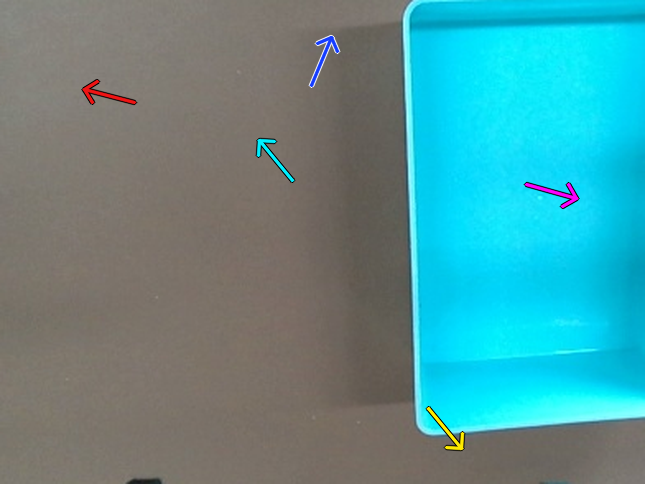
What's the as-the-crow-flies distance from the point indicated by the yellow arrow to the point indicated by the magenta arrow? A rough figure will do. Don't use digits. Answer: twenty-six centimetres
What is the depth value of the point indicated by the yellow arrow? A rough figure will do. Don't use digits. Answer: sixty-one centimetres
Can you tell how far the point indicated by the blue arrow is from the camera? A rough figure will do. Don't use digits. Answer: fifty-one centimetres
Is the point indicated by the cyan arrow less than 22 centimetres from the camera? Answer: no
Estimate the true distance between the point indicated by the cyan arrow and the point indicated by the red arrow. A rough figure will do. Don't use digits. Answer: fourteen centimetres
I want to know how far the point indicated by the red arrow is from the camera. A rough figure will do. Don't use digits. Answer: fifty-three centimetres
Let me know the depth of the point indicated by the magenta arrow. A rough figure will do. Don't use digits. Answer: fifty-four centimetres
